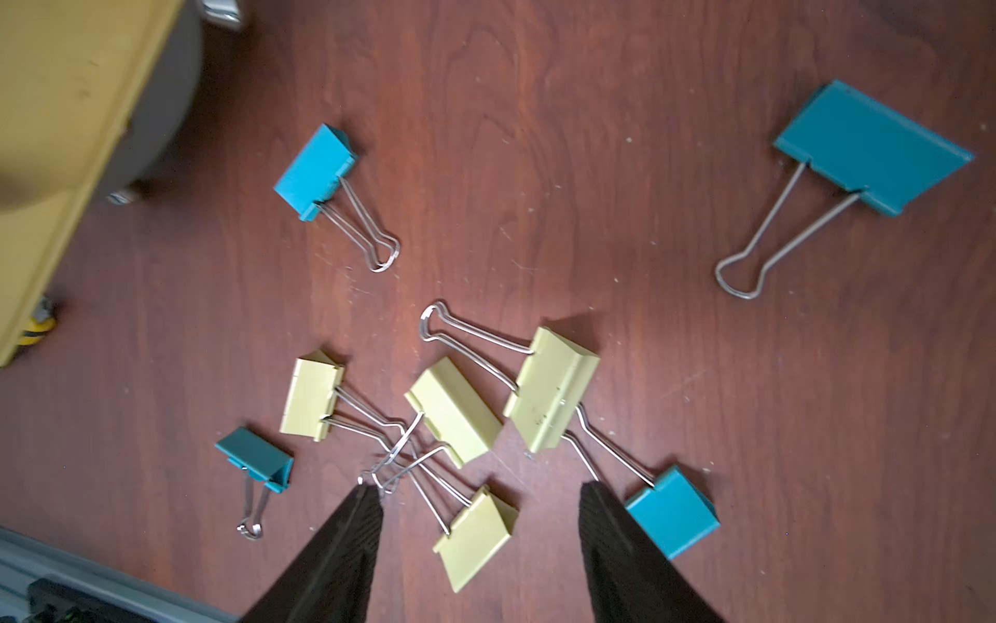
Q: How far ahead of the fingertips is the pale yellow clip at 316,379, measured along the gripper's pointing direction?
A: 116 millimetres
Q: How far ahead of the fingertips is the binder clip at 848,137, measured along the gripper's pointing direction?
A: 87 millimetres
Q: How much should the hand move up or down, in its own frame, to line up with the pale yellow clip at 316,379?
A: 50 millimetres down
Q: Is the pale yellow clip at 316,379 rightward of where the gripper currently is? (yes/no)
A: no
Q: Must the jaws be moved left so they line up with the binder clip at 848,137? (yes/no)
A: no
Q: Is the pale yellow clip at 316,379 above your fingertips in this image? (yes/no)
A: yes
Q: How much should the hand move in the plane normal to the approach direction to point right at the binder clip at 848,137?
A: 142 millimetres right, 82 millimetres up
